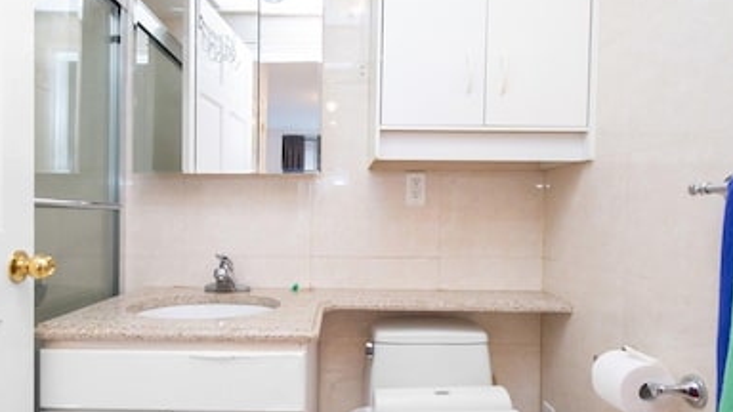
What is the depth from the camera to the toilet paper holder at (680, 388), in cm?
102.8
